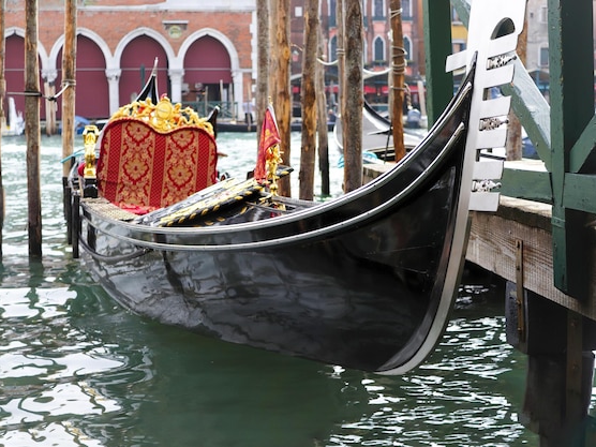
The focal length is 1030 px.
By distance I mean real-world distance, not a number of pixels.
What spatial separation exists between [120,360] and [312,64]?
7.90ft

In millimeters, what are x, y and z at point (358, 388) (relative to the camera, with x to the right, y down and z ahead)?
(168, 458, 2843)

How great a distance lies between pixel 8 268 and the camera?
15.6 feet

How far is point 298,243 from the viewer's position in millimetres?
2482

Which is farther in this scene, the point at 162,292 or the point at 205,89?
the point at 205,89

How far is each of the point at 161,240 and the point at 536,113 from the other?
4.53ft

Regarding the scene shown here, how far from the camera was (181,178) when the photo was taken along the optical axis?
444 cm

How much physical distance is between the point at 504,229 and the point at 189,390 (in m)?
1.05

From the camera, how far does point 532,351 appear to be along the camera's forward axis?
2.07m

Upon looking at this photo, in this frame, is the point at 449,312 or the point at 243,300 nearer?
the point at 449,312

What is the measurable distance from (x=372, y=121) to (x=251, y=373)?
5.72 metres

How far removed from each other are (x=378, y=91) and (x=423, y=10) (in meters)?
20.8

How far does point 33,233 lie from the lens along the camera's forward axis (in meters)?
4.91

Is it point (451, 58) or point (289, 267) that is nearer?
point (451, 58)

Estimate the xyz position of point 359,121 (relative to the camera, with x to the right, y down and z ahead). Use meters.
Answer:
(0.25, -0.41, 4.12)

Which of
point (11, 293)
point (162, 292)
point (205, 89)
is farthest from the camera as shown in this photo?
point (205, 89)

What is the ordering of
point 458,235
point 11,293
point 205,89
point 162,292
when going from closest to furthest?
point 458,235 < point 162,292 < point 11,293 < point 205,89

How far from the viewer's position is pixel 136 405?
272 cm

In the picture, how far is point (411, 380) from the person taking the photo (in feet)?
9.53

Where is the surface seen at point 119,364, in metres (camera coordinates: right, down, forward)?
(-0.54, 0.43, 3.13)

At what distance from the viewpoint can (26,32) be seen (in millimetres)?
4686

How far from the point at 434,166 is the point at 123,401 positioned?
1.18 m

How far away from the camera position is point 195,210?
3.11m
